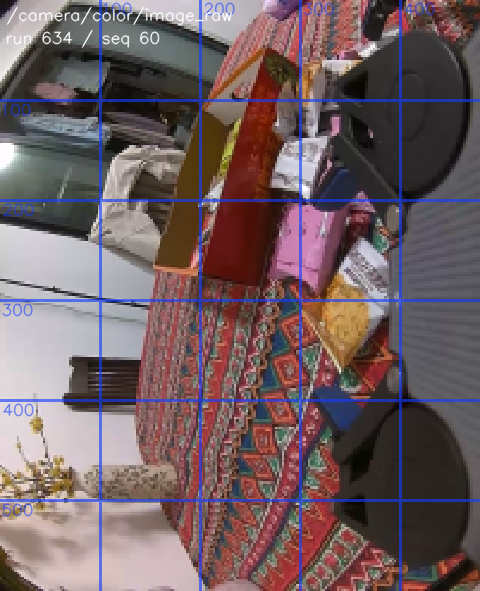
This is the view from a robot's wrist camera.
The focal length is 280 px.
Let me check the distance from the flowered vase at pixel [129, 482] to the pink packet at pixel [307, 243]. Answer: 17.4 in
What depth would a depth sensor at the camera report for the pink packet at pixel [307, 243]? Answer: 8.0 in
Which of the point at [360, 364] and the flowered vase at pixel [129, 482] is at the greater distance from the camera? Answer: The flowered vase at pixel [129, 482]
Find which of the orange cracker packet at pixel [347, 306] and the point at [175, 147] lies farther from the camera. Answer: The point at [175, 147]
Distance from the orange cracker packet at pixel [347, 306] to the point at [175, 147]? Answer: 144.7 in
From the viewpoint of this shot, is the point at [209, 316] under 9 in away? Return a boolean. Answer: False
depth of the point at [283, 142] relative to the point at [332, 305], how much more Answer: 4.1 in
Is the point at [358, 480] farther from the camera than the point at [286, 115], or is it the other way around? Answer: The point at [286, 115]
